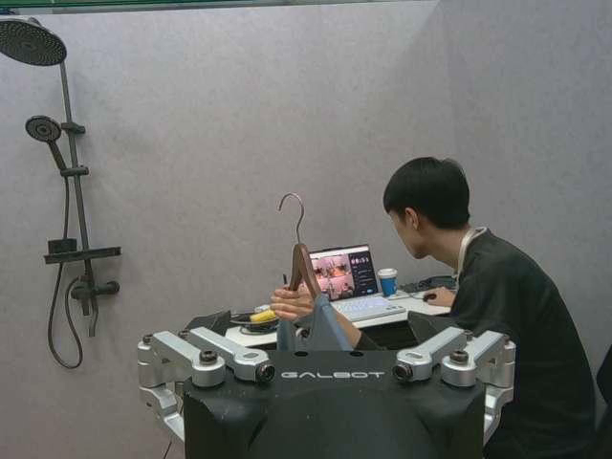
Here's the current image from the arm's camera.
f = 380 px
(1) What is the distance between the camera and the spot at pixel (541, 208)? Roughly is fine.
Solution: Approximately 1.4 meters.
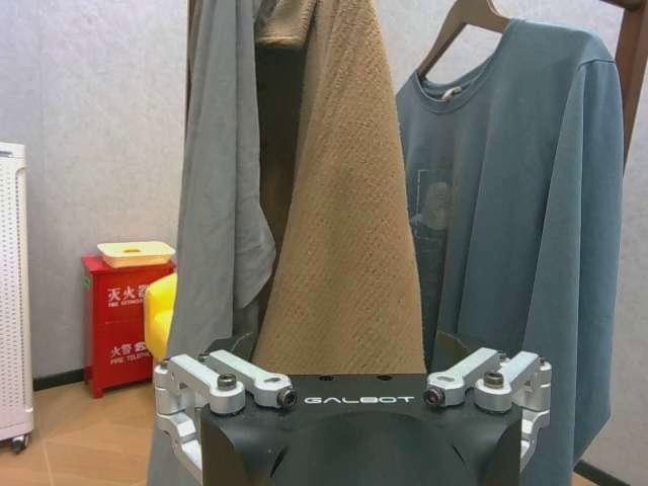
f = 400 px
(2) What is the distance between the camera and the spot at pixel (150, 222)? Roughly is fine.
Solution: Approximately 1.9 meters.
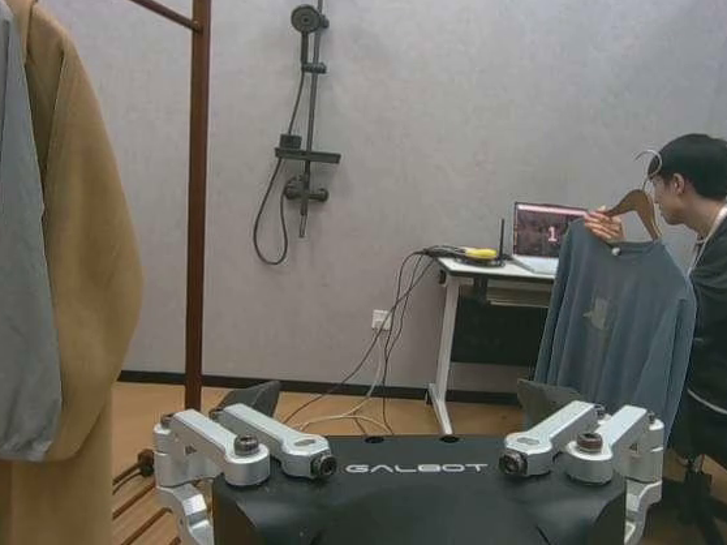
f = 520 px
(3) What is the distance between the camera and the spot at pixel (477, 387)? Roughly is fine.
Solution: Approximately 2.5 meters.
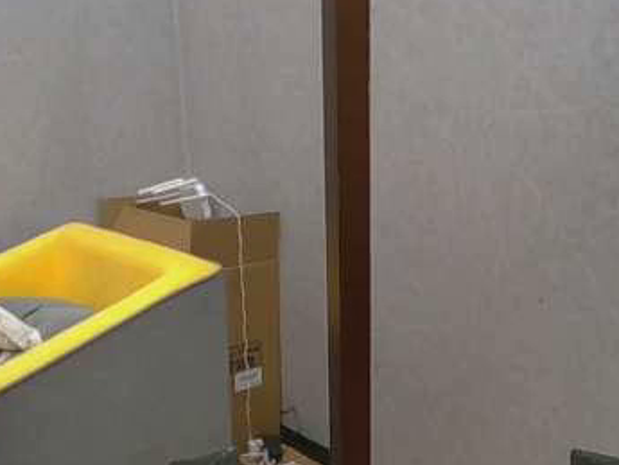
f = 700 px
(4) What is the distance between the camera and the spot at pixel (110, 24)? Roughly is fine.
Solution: Approximately 1.9 meters.
